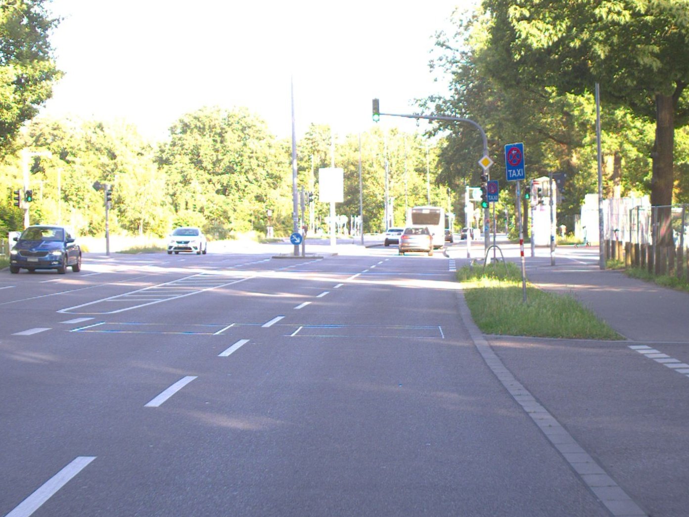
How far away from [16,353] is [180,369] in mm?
2481

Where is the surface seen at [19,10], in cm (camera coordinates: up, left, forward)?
(809, 1067, 5541)

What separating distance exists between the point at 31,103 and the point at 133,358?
3915 cm

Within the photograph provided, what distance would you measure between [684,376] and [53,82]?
147 ft

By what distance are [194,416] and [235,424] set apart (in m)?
0.51

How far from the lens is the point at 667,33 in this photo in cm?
4353

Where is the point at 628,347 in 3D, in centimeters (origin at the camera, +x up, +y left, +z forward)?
(-112, -362, 2164)

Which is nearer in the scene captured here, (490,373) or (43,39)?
(490,373)

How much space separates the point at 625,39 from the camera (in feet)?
134

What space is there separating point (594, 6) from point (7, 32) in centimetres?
2382

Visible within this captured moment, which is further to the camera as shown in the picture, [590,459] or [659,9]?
[659,9]

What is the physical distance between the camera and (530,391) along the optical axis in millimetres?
16044

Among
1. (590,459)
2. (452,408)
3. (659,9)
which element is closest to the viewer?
(590,459)

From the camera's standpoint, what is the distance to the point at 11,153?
60621 millimetres

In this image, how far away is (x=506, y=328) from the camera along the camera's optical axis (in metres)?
25.6

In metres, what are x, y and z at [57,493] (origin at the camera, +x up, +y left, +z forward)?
(-1.34, 1.64, 9.66)

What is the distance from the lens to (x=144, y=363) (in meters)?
18.7

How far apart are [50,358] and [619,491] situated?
10.2 meters

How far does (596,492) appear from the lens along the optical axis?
33.2ft

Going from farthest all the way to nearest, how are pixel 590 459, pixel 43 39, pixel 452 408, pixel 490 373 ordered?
1. pixel 43 39
2. pixel 490 373
3. pixel 452 408
4. pixel 590 459

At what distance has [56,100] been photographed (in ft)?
192

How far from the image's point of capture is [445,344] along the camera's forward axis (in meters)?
22.6
